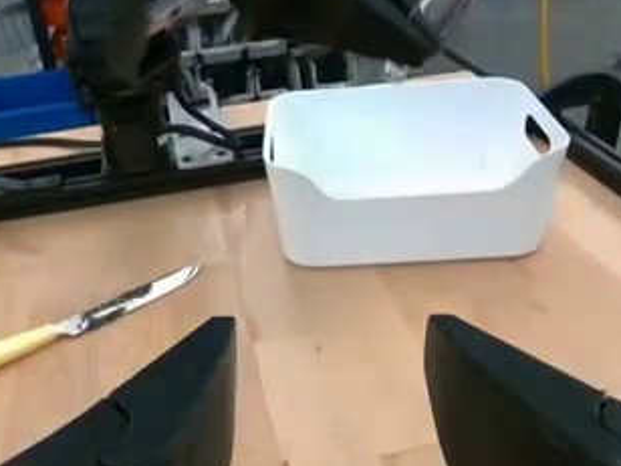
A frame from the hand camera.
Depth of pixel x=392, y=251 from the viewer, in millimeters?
431mm
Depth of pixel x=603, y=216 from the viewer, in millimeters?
492mm
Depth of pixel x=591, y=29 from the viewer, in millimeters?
3502mm
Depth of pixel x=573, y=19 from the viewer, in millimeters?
3693mm
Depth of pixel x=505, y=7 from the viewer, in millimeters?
3953mm
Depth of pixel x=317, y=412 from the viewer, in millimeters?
346mm
